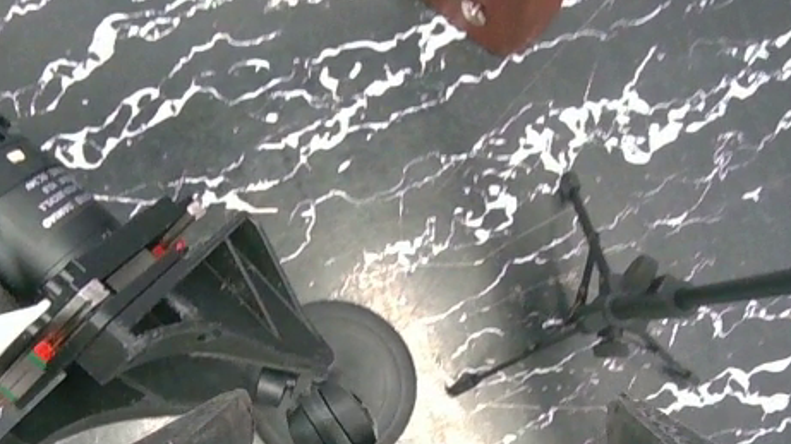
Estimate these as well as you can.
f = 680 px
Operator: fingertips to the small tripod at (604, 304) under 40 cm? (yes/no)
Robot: Yes
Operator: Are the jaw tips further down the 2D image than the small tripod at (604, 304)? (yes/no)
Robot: Yes
